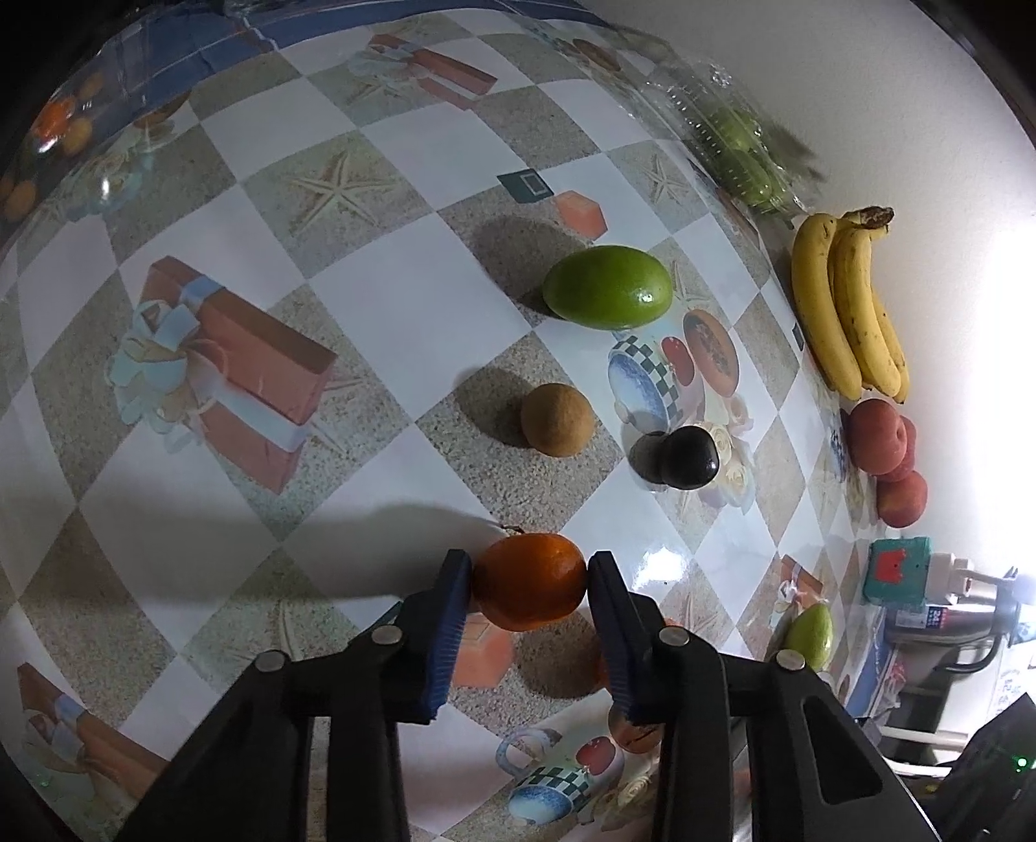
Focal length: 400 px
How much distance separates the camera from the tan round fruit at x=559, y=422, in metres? 0.133 metres
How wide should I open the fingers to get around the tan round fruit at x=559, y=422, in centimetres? 2.6 centimetres
